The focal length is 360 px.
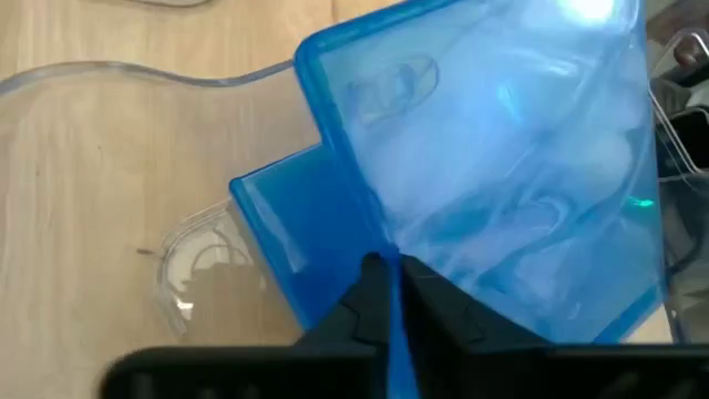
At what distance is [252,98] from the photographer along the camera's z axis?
0.178m

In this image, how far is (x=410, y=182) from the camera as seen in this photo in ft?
0.493

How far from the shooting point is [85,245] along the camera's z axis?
5.54 inches

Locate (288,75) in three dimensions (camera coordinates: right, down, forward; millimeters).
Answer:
(-36, -67, 188)

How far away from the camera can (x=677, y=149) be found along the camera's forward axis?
244 millimetres

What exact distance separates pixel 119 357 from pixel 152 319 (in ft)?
0.056

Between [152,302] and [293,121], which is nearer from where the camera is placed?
[152,302]

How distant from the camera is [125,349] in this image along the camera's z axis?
0.456 feet

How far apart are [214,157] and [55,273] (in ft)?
0.245

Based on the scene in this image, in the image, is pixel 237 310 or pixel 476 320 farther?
pixel 237 310

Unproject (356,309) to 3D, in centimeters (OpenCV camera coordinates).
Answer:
(0.0, 2.1, 7.1)

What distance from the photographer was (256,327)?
0.158 meters

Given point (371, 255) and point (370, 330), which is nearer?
point (370, 330)

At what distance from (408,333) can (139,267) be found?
117mm

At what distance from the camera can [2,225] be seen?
0.133 meters

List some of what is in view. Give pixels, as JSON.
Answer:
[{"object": "blue jewel case", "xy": [486, 190]}]

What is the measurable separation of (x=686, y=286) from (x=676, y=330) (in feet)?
0.106

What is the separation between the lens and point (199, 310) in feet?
0.496
